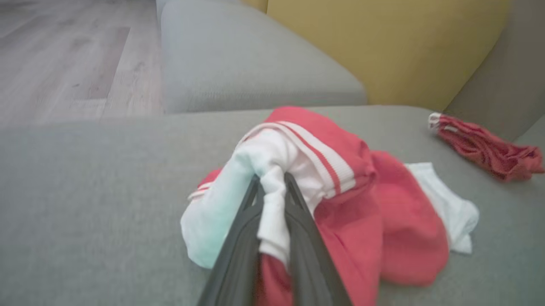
Please tell me the depth of the grey sofa cushion near (85,204) as seen from the camera. A rough figure will do.
6 inches
Please tell me the depth of the point at (57,128) as seen from the camera. A rough figure will do.
9 inches
Please tell me the depth of the point at (361,113) as seen from the camera. A rough figure will do.
16 inches
